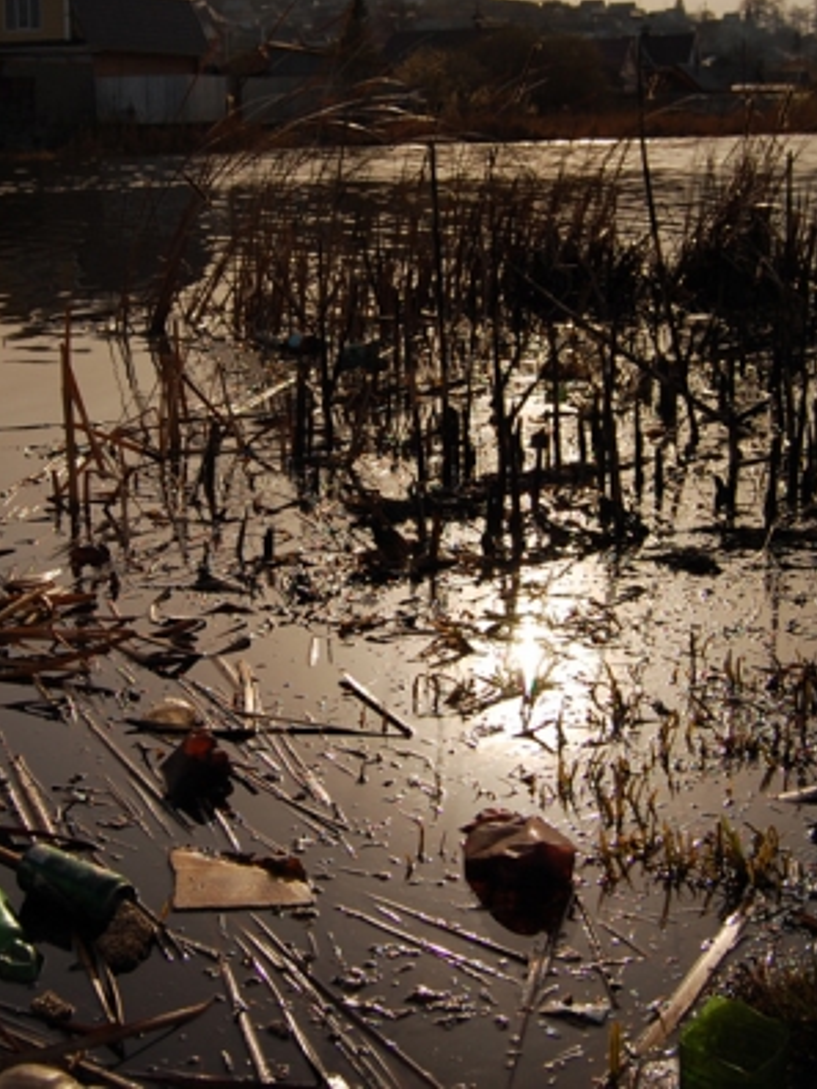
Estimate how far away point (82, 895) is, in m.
2.625
